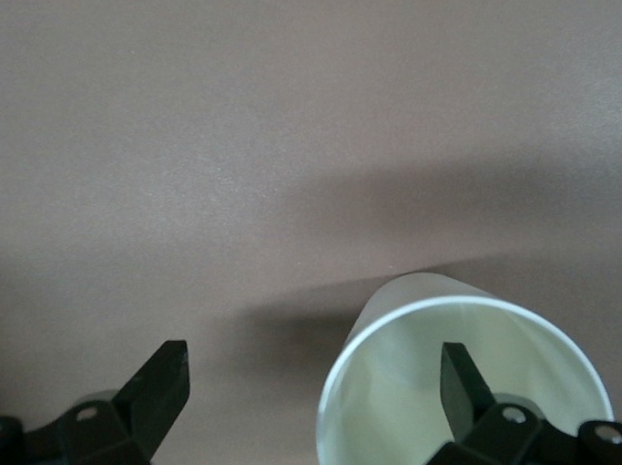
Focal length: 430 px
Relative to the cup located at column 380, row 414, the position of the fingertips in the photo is higher.
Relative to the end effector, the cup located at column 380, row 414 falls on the right.
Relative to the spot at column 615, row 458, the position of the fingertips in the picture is higher.
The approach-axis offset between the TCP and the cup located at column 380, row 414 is 0.010m.
